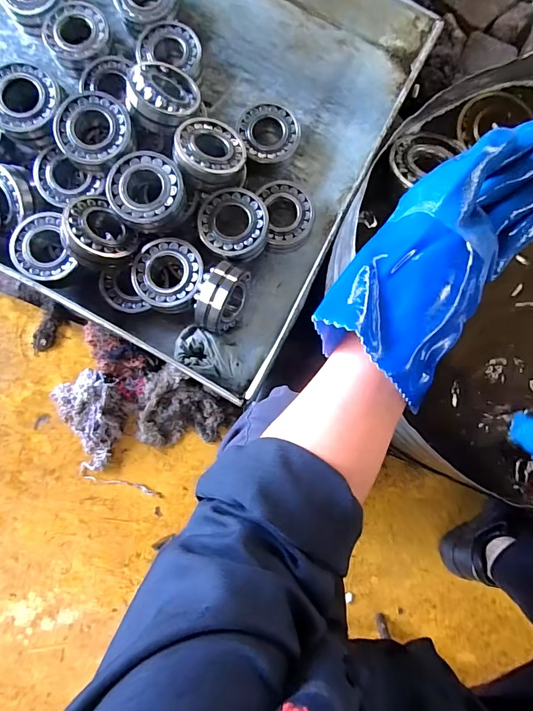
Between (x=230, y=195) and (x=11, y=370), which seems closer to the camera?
(x=230, y=195)

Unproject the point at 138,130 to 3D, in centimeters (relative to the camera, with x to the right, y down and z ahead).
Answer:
(-20.8, -36.6, 62.1)

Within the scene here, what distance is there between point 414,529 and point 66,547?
2.329 feet

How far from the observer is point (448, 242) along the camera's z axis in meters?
0.26

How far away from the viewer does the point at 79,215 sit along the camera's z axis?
0.57 metres

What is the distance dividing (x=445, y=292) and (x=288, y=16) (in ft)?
2.41

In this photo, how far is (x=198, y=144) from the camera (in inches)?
24.03

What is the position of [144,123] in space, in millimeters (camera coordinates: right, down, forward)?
(-195, -373, 613)

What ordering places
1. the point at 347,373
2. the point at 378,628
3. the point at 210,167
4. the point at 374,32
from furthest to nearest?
the point at 378,628
the point at 374,32
the point at 210,167
the point at 347,373

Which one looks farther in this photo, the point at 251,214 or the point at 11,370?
the point at 11,370

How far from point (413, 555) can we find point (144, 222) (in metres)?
0.81

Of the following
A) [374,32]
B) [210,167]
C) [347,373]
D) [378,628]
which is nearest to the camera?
[347,373]

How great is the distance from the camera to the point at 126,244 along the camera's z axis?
2.005ft

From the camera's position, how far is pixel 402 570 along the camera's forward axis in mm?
806

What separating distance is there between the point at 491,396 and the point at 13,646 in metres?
0.99

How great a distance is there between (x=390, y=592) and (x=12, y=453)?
0.82 metres

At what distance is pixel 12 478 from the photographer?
79.7 cm

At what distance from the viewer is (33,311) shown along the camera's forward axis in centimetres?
79.1

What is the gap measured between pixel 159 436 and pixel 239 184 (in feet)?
1.65

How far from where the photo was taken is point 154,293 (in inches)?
24.10

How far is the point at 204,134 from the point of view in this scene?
60.7cm

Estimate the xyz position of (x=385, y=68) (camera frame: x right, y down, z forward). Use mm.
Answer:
(223, -539, 724)

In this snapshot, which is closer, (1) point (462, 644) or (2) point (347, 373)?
(2) point (347, 373)
